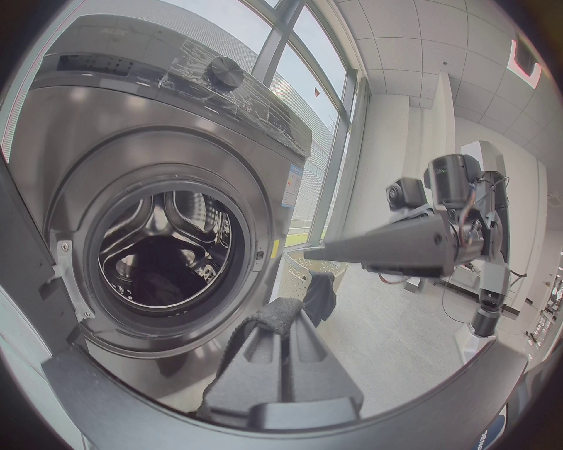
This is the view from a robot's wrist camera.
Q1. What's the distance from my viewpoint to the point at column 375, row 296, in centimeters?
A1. Approximately 114.6 centimeters

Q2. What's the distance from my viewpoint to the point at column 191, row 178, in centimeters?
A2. Approximately 20.5 centimeters

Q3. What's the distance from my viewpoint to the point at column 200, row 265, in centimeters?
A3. Approximately 54.1 centimeters

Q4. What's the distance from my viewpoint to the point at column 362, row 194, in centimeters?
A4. Approximately 214.7 centimeters

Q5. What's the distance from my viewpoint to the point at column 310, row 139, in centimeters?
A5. Approximately 38.5 centimeters

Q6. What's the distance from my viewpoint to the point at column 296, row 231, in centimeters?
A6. Approximately 179.5 centimeters

